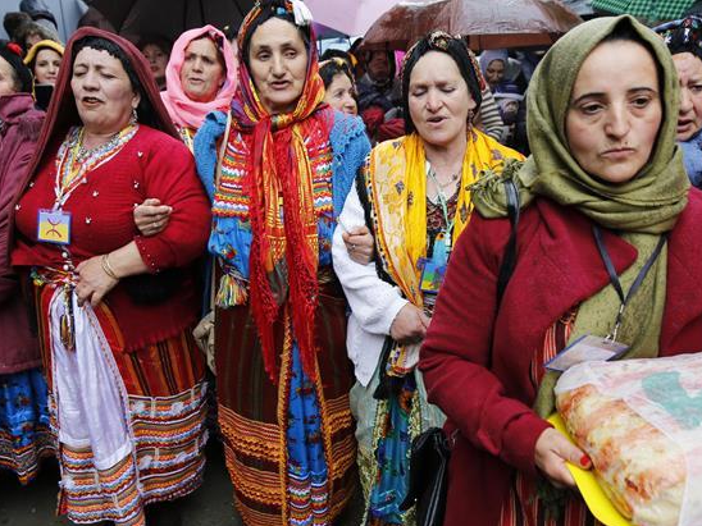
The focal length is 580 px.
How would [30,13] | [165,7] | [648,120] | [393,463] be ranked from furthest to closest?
[30,13]
[165,7]
[393,463]
[648,120]

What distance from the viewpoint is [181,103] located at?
10.6ft

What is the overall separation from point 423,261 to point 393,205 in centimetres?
22

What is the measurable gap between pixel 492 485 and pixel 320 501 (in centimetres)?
128

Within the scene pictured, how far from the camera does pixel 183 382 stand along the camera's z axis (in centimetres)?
258

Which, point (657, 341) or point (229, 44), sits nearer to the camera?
point (657, 341)

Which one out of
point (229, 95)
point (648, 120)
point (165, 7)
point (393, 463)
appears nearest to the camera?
point (648, 120)

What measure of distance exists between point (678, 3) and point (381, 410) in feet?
13.2

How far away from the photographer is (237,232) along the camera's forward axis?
7.30 feet

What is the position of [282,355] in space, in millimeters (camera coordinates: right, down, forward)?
(-267, 362, 2279)

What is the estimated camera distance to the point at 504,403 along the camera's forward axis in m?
1.19

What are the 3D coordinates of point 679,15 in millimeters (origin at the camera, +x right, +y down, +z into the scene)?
(2505, -1883, 4316)

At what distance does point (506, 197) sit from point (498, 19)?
3317 millimetres

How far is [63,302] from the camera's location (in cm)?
228

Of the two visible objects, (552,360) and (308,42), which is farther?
(308,42)

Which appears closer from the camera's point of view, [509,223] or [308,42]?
[509,223]

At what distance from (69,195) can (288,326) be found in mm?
983

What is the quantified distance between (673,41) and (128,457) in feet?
8.80

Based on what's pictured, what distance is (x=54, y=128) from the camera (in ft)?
7.60

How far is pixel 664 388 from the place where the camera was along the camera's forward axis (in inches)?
40.4

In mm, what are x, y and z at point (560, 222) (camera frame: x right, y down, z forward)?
(453, -89, 1235)

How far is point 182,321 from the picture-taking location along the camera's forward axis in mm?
2546

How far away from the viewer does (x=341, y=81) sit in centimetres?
364
